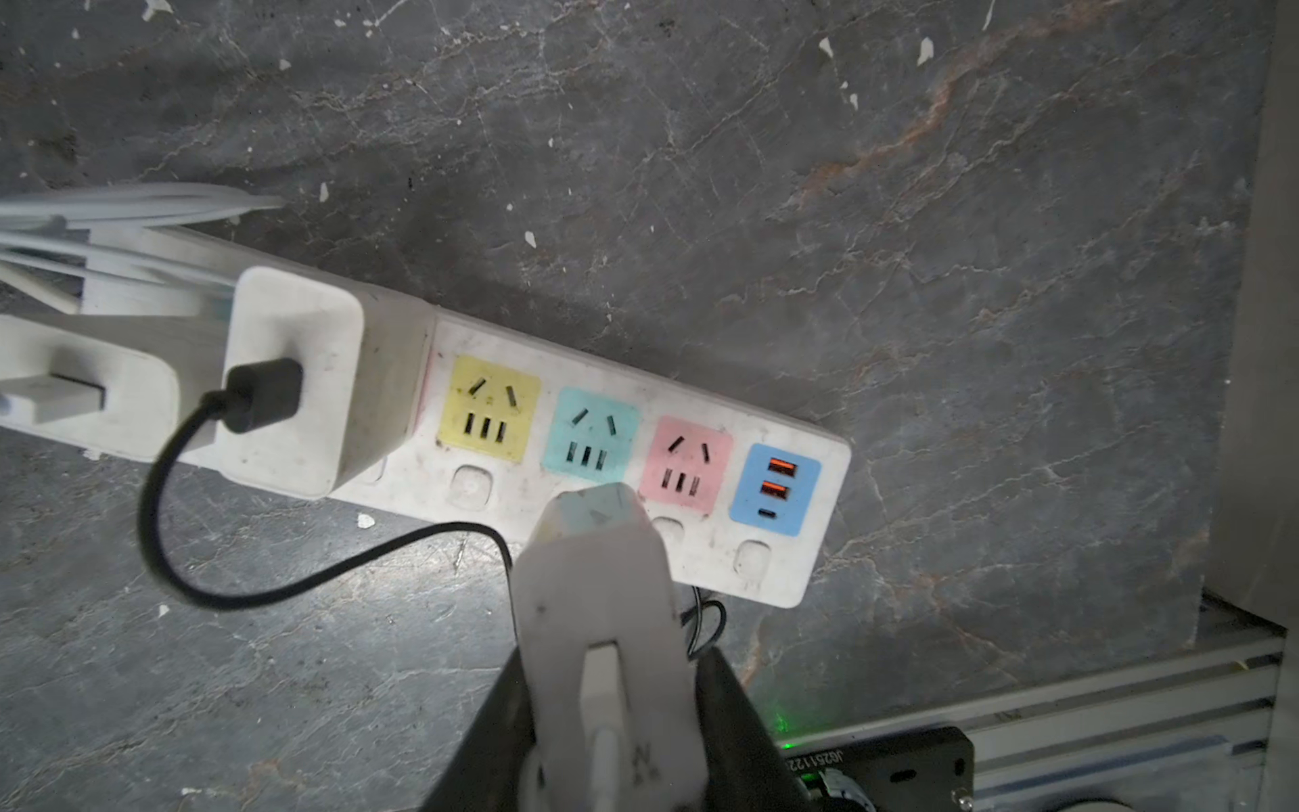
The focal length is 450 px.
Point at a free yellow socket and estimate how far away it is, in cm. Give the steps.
Pixel: (494, 396)
Endpoints: (478, 451), (500, 365)
Span in the image = √((500 − 478)² + (451 − 365)²) = 89 px
Actual span ≈ 3.4 cm
Depth = focal length × actual span ÷ span in the image = 450 × 3.4 ÷ 89 = 17.2 cm
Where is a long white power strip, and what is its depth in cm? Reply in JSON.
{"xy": [538, 421], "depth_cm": 18.3}
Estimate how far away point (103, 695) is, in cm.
21.0
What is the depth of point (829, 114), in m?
0.20
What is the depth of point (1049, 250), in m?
0.23
